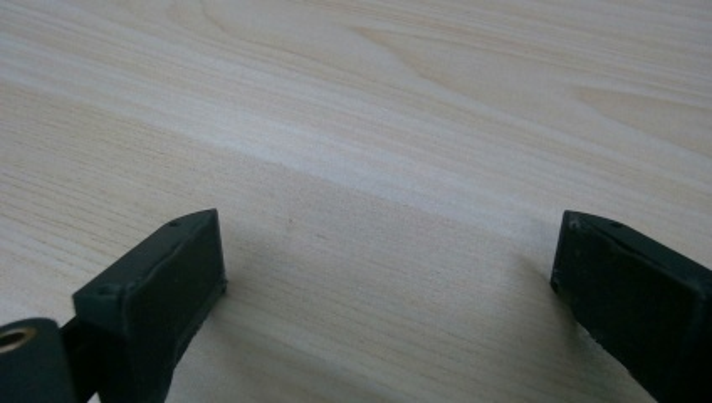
(1) Can you tell me whether the point at [41, 68] or the point at [79, 200] is closer to the camera?
Solution: The point at [79, 200].
(2) Estimate the true distance between the point at [376, 173] and the point at [242, 183].
Solution: Around 42 mm.
(3) How far is the point at [346, 257] from where the picture was taken?
Solution: Around 104 mm.
(4) I want to know how far the point at [346, 257] is from the point at [680, 66].
Solution: Around 148 mm.
